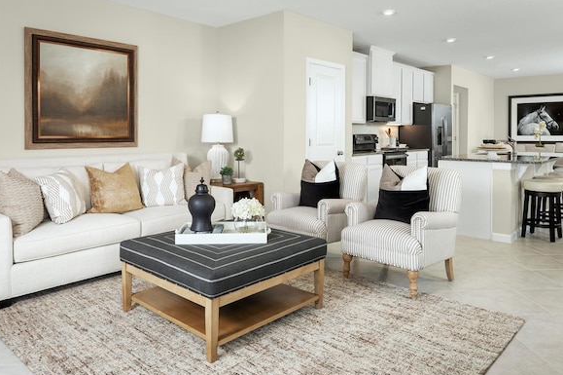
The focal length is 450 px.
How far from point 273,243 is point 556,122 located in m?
9.78

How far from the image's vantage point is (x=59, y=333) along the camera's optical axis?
2644mm

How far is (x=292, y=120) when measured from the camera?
16.6 ft

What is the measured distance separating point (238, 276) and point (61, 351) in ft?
3.38

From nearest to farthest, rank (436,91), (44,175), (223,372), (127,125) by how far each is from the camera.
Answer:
1. (223,372)
2. (44,175)
3. (127,125)
4. (436,91)

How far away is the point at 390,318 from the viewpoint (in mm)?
2838

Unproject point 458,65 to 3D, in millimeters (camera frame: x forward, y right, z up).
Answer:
(8753, 3411, 2342)

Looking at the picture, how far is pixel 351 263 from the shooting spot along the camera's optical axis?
13.3ft

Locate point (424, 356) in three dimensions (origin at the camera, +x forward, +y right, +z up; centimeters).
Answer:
(234, 74, -87)

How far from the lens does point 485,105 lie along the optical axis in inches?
413

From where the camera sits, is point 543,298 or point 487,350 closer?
point 487,350

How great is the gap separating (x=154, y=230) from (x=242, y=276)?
170 cm

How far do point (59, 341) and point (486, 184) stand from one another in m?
4.39

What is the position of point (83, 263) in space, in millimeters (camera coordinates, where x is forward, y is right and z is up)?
(3409, -1482, -567)

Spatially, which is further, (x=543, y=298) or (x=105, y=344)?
(x=543, y=298)

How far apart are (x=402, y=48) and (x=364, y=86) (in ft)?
3.08

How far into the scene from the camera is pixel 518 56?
25.4 ft

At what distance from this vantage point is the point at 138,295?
9.37 ft

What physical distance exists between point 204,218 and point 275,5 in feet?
9.05

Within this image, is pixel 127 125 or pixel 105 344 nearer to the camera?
pixel 105 344

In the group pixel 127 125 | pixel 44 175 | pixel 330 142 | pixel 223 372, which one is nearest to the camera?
pixel 223 372

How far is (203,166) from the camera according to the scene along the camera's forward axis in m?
4.66

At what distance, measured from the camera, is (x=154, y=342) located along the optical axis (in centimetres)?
252
